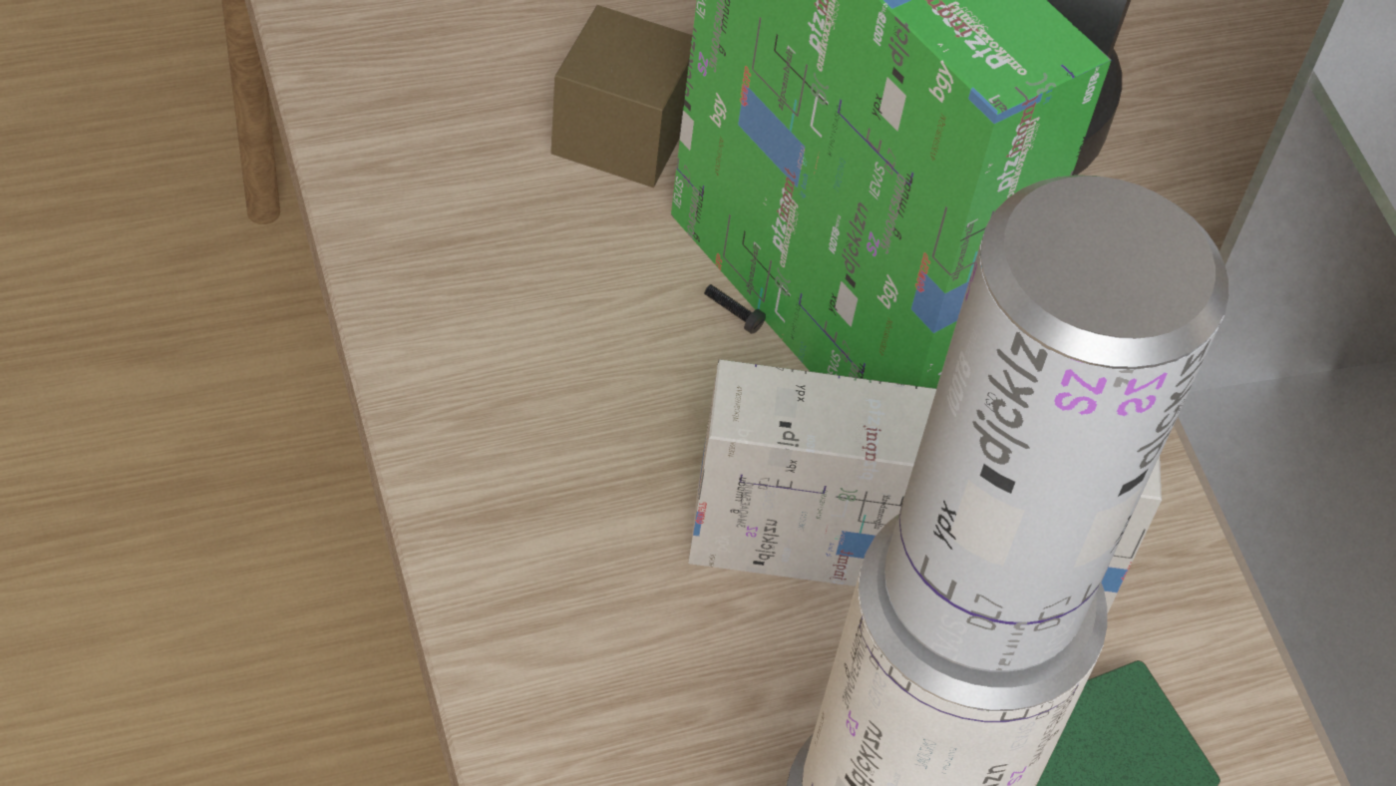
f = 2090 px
- distance from the cube near 621,96 to the box near 871,160: 17.9 cm.
- camera-to-cube near 621,96 distance: 95.9 cm.
- the bolt near 737,309–the can near 1050,415 distance: 51.1 cm.
- depth of the bolt near 737,309: 94.8 cm.
- the box near 871,160 depth (from camera): 82.0 cm.
